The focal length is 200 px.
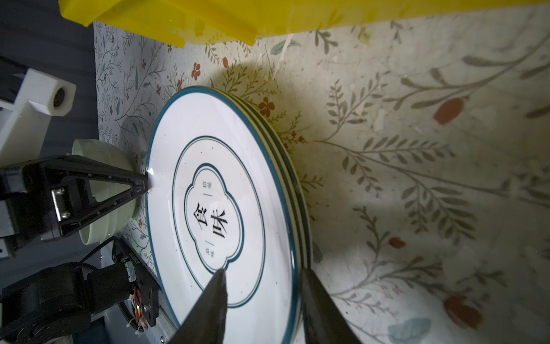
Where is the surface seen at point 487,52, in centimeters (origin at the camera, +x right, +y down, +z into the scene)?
(8.1, -4.3, 8.0)

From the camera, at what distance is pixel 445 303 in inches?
3.75

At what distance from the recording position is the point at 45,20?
0.419 metres

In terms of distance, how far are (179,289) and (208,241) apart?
69mm

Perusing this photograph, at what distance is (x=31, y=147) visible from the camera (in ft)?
0.558

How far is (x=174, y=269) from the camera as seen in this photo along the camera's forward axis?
0.211 m

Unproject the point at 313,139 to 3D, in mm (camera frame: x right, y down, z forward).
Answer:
(23, -19, 128)

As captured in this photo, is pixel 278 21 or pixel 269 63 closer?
pixel 278 21

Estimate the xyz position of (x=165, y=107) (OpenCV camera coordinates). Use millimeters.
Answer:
(-93, -51, 166)

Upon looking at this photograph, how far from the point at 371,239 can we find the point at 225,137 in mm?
111

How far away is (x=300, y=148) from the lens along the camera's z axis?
134 mm

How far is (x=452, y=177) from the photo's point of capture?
90 millimetres

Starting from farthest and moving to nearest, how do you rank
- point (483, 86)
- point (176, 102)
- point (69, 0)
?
point (176, 102) → point (69, 0) → point (483, 86)

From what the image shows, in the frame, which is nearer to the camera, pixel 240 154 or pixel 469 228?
pixel 469 228

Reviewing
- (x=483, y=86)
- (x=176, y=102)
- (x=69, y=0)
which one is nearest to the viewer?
(x=483, y=86)

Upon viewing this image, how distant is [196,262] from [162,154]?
0.106 metres

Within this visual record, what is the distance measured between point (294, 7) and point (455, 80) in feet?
0.248

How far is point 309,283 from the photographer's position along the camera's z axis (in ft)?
0.281

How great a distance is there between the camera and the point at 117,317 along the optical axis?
1.620ft

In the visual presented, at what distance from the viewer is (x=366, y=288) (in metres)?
0.116

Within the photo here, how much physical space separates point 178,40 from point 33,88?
0.400ft

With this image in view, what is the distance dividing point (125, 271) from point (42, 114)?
28.2 centimetres

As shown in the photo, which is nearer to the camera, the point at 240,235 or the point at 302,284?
the point at 302,284
